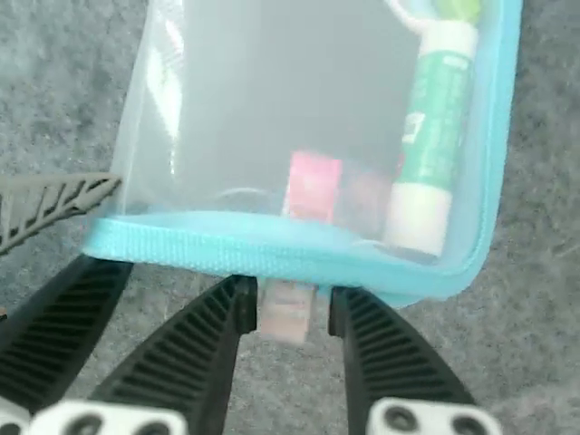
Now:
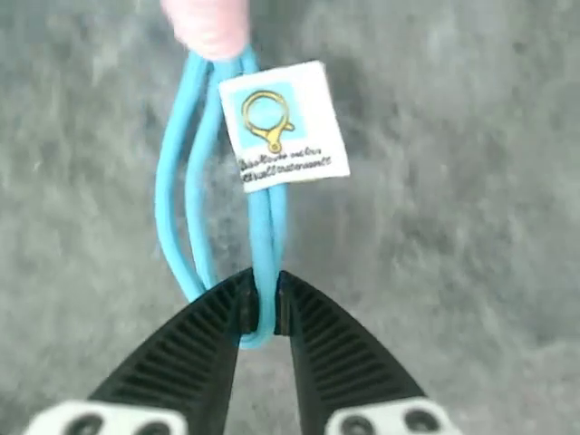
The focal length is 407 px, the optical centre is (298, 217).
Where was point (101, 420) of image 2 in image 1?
on the gripper
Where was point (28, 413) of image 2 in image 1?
out of view
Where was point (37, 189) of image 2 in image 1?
hidden
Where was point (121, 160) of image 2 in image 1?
hidden
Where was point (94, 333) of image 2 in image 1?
hidden
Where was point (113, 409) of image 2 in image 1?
on the gripper
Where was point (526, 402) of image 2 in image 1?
out of view
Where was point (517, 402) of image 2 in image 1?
out of view
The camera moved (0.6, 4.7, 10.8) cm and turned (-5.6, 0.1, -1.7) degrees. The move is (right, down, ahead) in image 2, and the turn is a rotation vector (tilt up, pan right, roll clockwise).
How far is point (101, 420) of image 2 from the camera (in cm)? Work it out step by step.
In image 1: it moves with the camera, so can't triangulate
Depth: about 7.0 cm
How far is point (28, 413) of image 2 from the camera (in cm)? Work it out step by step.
In image 1: out of view, so can't triangulate
Depth: about 17.0 cm
